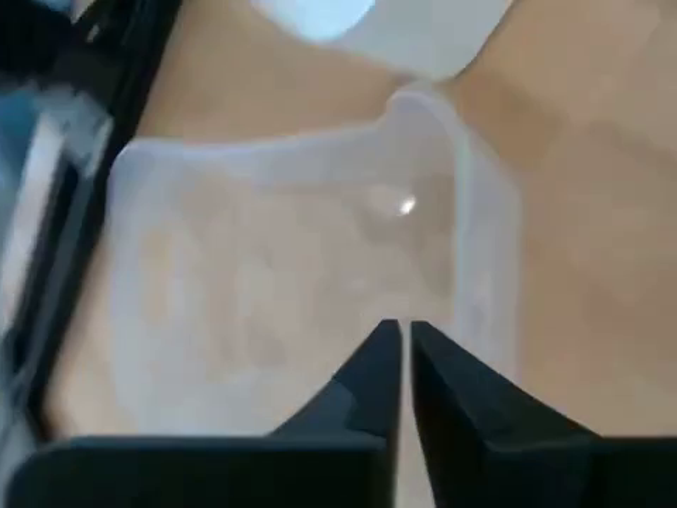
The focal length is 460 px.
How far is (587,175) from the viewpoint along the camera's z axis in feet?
0.583

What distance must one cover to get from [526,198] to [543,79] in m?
0.050

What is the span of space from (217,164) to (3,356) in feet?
1.198

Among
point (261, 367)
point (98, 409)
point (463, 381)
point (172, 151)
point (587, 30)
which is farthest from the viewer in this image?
point (98, 409)

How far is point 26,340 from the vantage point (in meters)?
0.483

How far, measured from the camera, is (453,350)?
0.083 meters

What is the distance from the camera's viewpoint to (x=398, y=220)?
0.233 meters

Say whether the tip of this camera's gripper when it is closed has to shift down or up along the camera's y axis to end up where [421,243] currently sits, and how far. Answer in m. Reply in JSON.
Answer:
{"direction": "up", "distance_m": 0.025}

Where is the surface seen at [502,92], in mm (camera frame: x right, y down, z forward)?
(73, -72, 199)

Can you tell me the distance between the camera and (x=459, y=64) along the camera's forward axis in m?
0.208

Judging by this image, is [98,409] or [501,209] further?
[98,409]

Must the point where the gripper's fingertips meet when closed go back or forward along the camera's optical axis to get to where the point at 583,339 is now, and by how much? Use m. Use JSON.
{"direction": "forward", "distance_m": 0.070}

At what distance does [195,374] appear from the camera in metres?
0.339

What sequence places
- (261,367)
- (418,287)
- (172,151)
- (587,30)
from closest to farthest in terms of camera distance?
(587,30) < (418,287) < (261,367) < (172,151)

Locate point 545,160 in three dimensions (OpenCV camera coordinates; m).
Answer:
(0.088, -0.040, 0.188)

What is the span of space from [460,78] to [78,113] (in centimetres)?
31.3

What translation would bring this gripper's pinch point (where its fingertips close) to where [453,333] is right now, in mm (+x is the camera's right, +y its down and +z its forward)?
(38, 18, 105)

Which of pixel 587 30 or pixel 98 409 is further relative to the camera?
pixel 98 409

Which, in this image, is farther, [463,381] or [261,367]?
[261,367]

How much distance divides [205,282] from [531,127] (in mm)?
239

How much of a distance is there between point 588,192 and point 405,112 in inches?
3.82

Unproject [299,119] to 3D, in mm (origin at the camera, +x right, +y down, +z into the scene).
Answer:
(-23, -80, 275)

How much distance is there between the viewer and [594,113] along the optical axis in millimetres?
176

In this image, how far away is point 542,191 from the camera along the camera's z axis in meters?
0.189

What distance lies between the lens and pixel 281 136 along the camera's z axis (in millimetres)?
285

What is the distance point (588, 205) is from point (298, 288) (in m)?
0.164

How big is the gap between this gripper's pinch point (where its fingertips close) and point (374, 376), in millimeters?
37
